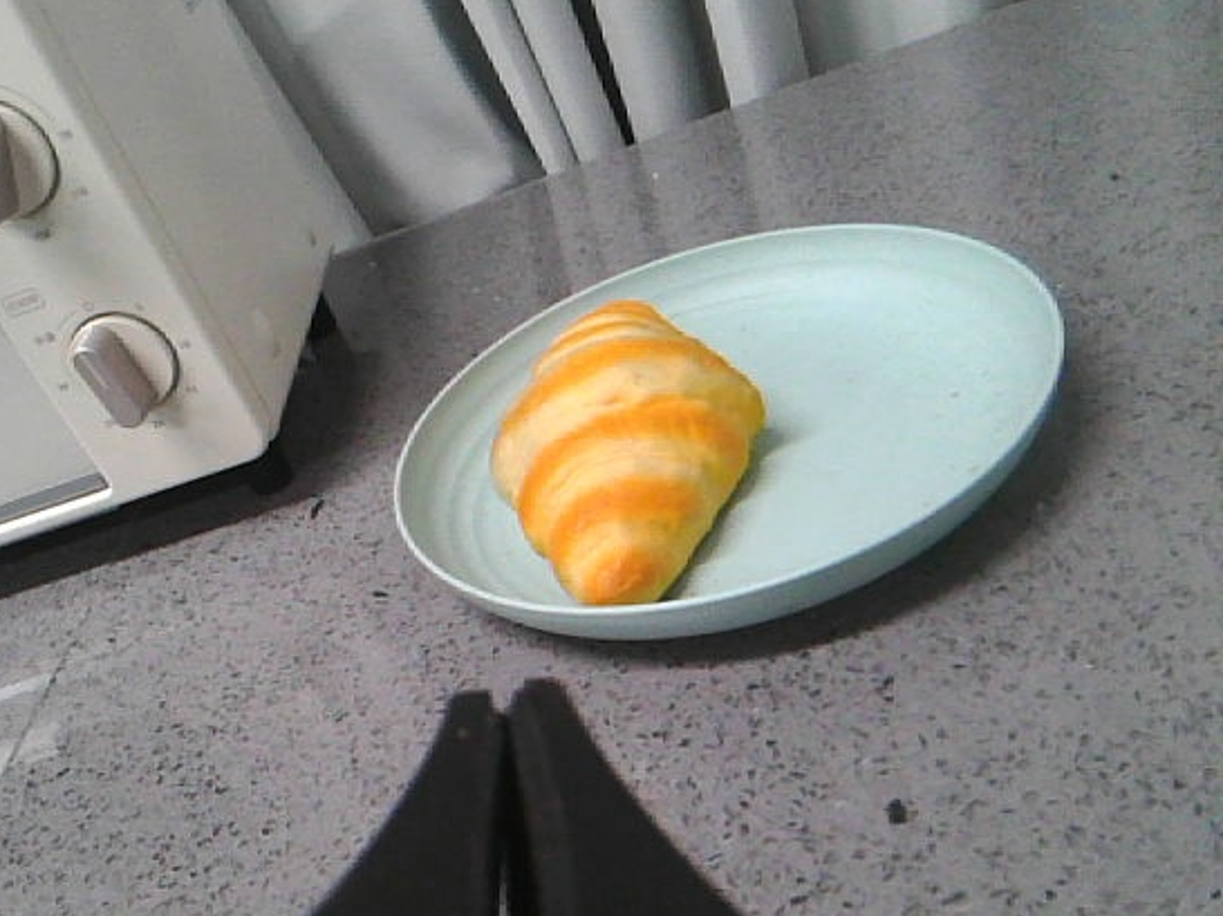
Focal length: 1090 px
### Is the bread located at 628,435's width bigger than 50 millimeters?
yes

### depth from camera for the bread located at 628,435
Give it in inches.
11.8 inches

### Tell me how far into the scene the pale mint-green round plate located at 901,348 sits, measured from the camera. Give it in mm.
349 millimeters

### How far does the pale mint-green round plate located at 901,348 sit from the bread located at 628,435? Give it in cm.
10.8 centimeters

